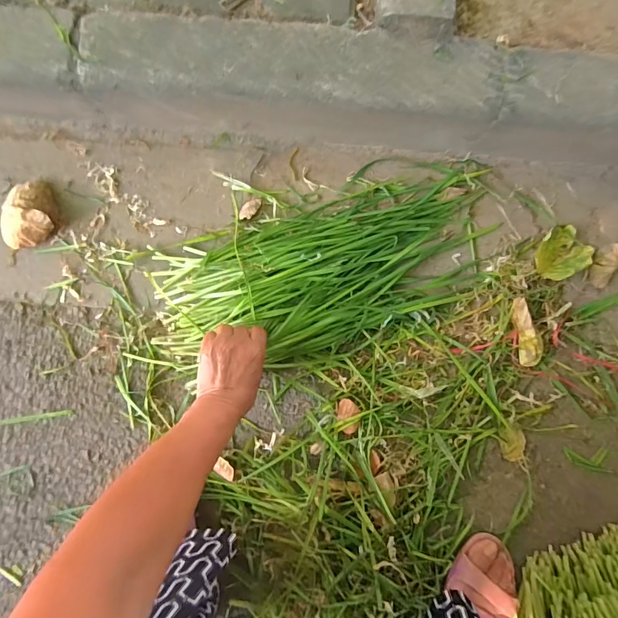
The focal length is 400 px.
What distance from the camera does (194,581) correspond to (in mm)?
351

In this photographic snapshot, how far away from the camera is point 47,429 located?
20.59 inches

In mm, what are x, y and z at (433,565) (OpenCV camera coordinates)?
(159, 328, 510)

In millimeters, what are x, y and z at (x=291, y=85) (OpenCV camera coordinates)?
(-20, -265, 472)

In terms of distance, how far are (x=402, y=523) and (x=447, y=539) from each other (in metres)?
0.07

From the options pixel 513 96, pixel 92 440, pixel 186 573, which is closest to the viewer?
pixel 186 573

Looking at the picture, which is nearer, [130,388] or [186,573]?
[186,573]

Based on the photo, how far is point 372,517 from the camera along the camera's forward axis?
50.8 centimetres

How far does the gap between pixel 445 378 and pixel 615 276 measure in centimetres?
29.2

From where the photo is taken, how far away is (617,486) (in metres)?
0.55

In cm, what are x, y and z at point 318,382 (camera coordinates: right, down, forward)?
(1.3, 10.1, 54.6)

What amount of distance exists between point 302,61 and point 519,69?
0.26 m

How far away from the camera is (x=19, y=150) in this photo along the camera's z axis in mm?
564

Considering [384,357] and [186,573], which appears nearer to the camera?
[186,573]

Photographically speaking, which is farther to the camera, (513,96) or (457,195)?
(457,195)

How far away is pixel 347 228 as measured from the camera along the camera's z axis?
21.39 inches

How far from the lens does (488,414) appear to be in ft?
1.77

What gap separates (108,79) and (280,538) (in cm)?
59.3

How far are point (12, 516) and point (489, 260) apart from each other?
72.0 cm

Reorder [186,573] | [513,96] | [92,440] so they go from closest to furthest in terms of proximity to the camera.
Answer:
[186,573] < [513,96] < [92,440]

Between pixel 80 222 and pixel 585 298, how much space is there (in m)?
0.72

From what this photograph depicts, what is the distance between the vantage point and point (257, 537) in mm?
504

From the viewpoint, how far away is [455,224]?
22.72 inches
